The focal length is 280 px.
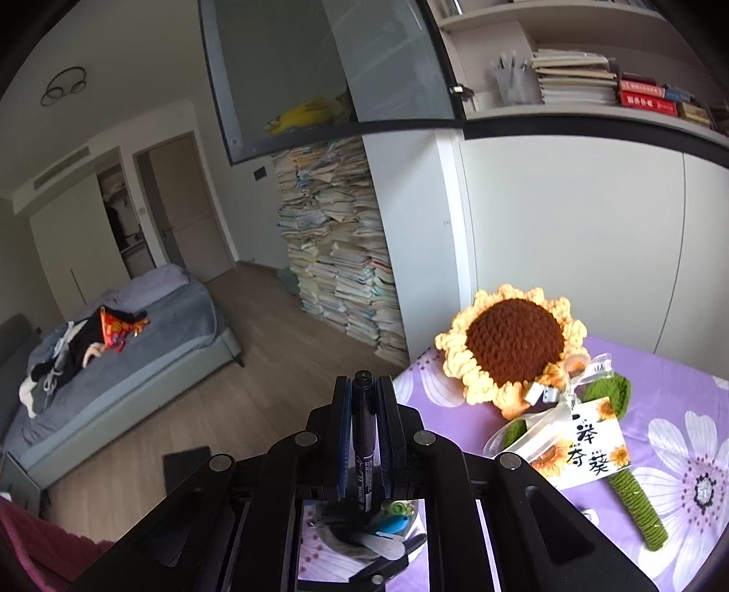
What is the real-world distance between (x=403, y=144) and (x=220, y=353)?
1.237 meters

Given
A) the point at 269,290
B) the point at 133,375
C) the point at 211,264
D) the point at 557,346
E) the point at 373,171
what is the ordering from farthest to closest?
the point at 211,264 → the point at 269,290 → the point at 133,375 → the point at 373,171 → the point at 557,346

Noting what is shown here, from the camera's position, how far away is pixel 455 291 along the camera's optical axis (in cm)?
69.5

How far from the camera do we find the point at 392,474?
0.068 metres

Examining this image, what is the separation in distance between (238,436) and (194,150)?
358.3 cm

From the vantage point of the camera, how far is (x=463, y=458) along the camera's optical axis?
0.215ft

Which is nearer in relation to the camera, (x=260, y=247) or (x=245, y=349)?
(x=245, y=349)

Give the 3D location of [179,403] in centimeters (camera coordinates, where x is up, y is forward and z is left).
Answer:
(-49.2, 120.8, 97.1)

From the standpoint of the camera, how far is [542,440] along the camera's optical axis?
0.193 m

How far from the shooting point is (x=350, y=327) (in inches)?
54.96

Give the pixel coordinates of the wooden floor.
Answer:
(255, 337)

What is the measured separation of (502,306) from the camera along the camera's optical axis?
0.327 metres

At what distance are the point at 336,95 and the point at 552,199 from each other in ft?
1.478

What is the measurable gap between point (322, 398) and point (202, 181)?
3403mm

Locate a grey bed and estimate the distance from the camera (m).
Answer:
[168,334], 1.093 m

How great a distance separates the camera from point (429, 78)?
16.97 inches

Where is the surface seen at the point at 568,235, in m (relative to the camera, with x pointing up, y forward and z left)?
(0.157, 0.449, -0.426)

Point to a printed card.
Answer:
(587, 449)

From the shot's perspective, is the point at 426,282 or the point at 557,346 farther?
the point at 426,282

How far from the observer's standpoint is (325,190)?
3.373 ft
